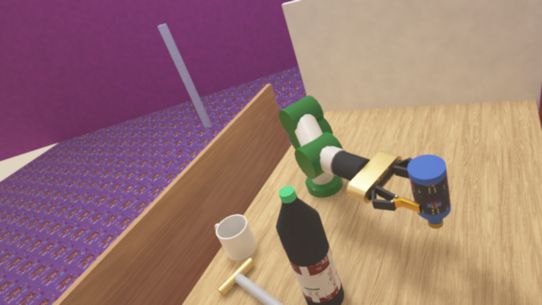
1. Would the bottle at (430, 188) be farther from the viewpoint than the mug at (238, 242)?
No
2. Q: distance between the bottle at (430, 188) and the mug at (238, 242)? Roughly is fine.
Somewhere around 51 cm.
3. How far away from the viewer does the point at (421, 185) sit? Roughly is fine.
It's about 63 cm away.
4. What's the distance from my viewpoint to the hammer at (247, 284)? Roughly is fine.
85 cm or so.
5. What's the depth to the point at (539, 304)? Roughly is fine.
64 cm, roughly.
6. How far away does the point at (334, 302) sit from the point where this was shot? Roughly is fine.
About 74 cm.
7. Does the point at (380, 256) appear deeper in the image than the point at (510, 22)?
No
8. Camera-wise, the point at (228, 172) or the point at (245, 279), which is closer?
The point at (245, 279), I think.
